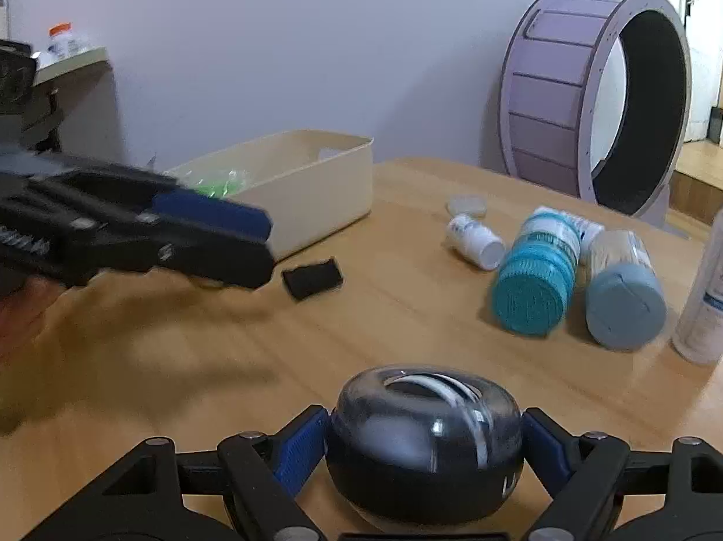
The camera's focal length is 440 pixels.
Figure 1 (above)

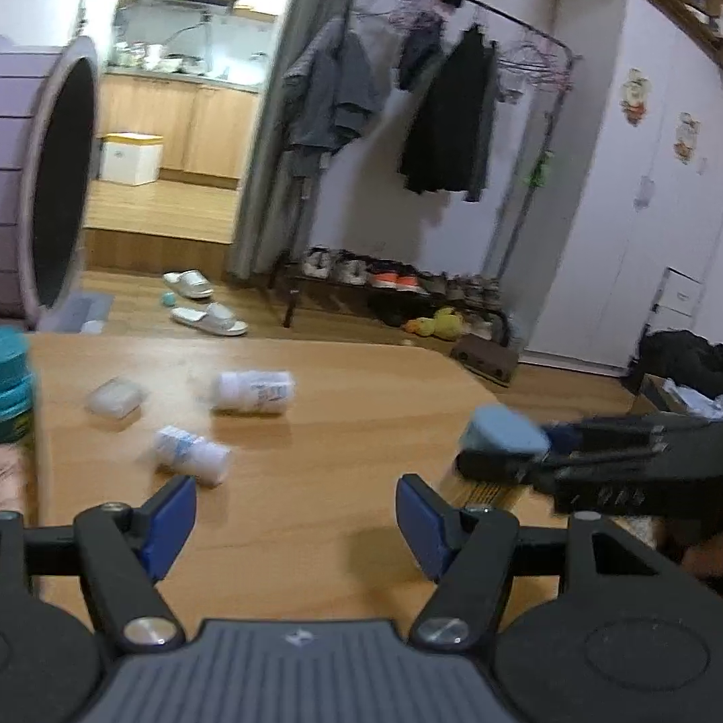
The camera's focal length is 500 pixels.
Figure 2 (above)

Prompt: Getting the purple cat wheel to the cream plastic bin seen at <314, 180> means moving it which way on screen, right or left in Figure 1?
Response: left

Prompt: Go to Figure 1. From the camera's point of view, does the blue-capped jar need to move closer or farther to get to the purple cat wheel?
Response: farther

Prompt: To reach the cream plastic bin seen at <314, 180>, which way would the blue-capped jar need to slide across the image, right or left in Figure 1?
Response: left

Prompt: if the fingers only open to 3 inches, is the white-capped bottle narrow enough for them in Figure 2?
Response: Yep

